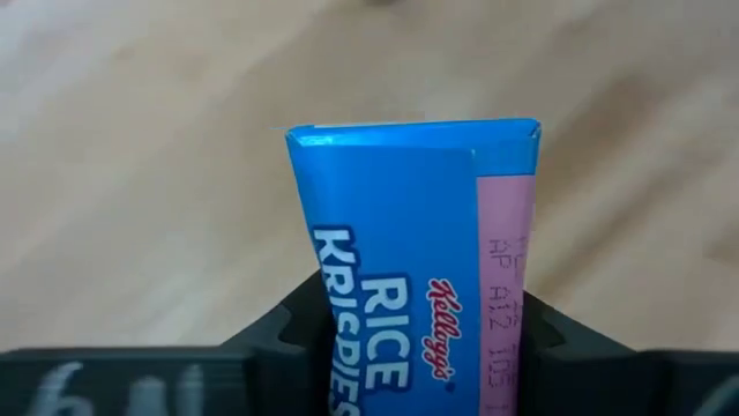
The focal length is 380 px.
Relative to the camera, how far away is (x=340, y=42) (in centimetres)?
20.1

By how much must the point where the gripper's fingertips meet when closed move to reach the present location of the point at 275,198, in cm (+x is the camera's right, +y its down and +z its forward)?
(-6.3, -2.6, 9.6)

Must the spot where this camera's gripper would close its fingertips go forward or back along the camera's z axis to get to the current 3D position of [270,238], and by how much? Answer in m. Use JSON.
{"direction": "forward", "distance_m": 0.098}

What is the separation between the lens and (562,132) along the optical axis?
0.231 metres

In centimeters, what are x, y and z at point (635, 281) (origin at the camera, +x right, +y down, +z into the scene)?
(18.2, 4.8, 25.6)

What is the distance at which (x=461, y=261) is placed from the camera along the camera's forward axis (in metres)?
0.064

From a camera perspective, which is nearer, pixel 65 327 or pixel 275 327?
pixel 275 327

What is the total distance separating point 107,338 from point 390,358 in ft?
0.658

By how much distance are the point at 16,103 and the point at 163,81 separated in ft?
0.220

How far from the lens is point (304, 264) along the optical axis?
213mm

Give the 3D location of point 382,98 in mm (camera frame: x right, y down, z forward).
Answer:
(6, -63, 209)

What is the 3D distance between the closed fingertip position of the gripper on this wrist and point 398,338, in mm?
43

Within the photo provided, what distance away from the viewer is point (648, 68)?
0.773 ft

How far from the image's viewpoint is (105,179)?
7.44 inches

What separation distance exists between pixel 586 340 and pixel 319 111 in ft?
0.567

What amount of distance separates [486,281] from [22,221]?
0.228 m

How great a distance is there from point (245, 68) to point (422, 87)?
9.6 centimetres

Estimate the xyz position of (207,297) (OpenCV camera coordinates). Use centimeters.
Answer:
(-9.1, 4.8, 20.6)

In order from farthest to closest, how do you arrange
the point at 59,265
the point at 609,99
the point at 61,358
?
the point at 609,99, the point at 59,265, the point at 61,358

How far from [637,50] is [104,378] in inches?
11.80

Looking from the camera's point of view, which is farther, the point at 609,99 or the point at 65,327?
the point at 609,99

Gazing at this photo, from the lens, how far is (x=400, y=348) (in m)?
0.067

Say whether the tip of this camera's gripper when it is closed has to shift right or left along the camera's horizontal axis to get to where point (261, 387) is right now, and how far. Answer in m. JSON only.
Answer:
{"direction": "left", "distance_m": 0.021}

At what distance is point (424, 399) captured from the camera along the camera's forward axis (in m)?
0.069

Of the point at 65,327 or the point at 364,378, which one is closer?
the point at 364,378

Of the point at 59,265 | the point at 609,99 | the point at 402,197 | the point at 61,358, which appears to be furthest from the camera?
the point at 609,99

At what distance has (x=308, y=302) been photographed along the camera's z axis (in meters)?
0.075
